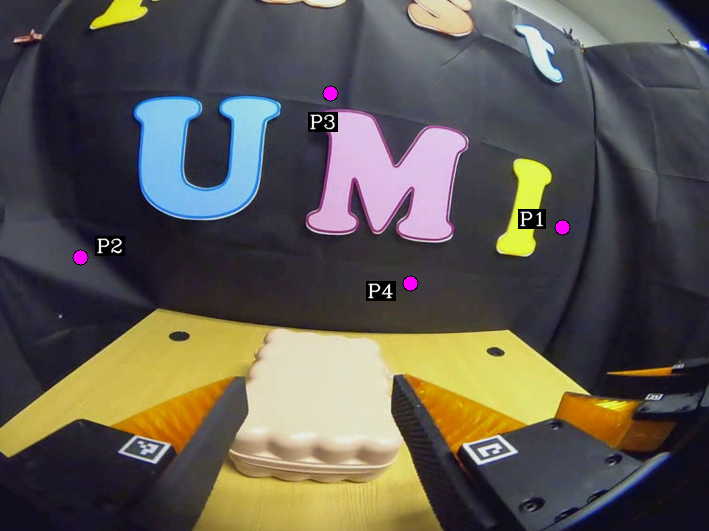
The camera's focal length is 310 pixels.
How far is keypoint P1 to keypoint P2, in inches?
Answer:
About 56.1 inches apart.
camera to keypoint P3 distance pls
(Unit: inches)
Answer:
23.3 inches or so.
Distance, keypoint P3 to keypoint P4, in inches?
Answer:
I get 22.8 inches.
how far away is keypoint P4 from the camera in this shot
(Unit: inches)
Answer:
31.5 inches.
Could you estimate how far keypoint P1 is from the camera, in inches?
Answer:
31.4 inches.
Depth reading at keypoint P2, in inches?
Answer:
Maybe 22.4 inches.
